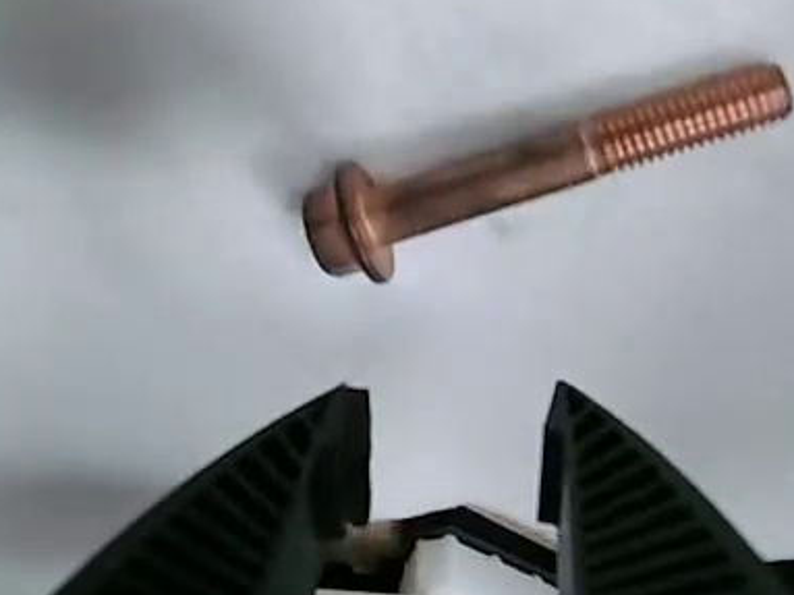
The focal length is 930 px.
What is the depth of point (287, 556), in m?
0.102
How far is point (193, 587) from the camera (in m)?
0.094
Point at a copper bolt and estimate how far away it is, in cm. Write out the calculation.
Position in the image: (544, 166)
Opposite edges: (306, 237), (789, 115)
Size in the image = √((789 - 306)² + (237 - 115)²) = 498 px
True size ≈ 8.3 cm
Distance from the camera = focal length × true size / size in the image = 930 × 8.3 / 498 = 15.5 cm
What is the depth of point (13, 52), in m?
0.152
